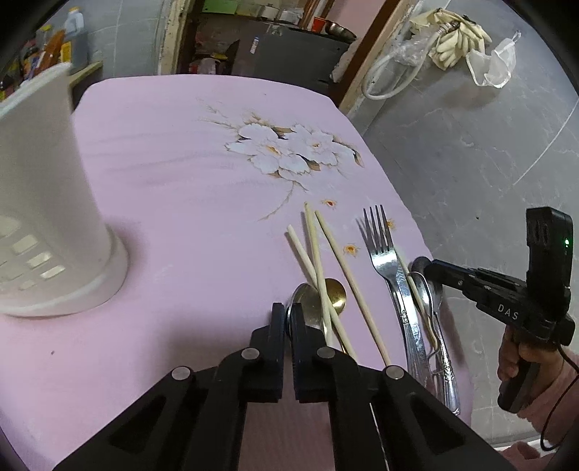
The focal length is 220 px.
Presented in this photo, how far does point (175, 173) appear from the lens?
0.172 meters

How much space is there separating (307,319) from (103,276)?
0.126 meters

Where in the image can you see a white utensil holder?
[54,217]

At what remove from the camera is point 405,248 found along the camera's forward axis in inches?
8.51

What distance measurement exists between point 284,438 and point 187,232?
0.152 metres

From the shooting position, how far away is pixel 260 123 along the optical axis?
0.256m

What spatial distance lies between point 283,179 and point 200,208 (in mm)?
87

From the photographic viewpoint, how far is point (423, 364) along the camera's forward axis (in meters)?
0.148

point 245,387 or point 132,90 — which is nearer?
point 245,387

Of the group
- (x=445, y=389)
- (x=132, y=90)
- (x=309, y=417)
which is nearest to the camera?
(x=309, y=417)

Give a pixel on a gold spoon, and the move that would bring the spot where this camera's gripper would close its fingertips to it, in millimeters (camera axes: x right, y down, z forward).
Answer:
[336,295], offset (36, -4, 24)

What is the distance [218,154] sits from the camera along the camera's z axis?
0.200 metres

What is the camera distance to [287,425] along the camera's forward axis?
0.104m

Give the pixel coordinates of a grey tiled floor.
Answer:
(470, 144)

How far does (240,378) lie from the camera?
64 millimetres

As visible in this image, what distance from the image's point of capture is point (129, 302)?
0.112 metres

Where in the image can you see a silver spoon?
(308,308)

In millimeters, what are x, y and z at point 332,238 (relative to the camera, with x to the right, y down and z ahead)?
(39, -12, 186)

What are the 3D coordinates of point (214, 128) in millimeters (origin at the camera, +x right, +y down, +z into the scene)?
(-84, -146, 223)

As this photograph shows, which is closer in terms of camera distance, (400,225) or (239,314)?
(239,314)

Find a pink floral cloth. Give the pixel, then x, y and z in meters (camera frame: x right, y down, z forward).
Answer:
[216, 163], at (-0.066, -0.085, 0.193)

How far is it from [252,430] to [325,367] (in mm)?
74
